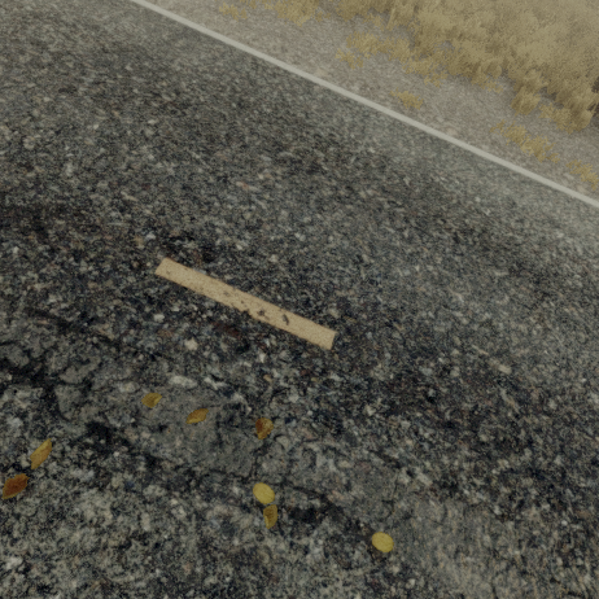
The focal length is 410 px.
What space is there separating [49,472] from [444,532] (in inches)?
99.8

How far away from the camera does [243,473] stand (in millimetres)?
2656

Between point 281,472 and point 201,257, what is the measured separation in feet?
5.76

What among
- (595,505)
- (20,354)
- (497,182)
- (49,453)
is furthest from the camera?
(497,182)

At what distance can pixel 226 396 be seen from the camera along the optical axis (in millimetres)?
2866

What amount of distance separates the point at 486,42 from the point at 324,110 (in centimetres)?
474

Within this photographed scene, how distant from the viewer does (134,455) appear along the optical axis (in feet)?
8.25

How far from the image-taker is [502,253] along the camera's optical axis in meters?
4.53

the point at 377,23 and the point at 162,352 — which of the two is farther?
the point at 377,23

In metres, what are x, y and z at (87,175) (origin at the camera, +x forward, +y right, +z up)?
(3.45, -1.84, 1.07)

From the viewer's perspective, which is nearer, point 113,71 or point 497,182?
point 113,71

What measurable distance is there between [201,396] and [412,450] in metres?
1.57

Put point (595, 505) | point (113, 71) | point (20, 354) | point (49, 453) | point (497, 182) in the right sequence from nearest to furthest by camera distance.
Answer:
point (49, 453) → point (20, 354) → point (595, 505) → point (113, 71) → point (497, 182)

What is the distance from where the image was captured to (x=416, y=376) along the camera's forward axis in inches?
134

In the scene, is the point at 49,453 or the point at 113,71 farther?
the point at 113,71

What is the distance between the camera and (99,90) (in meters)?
4.04

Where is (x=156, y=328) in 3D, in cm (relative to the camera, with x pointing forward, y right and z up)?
(295, -105, -21)

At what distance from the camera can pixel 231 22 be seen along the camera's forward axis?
5.83 meters

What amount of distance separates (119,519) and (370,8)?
8.39 metres

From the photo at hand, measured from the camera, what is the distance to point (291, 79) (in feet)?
17.1

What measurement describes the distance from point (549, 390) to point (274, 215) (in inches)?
112

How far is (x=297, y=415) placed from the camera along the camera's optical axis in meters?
2.95

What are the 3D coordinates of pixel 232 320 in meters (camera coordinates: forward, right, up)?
(3.16, -0.52, -0.16)
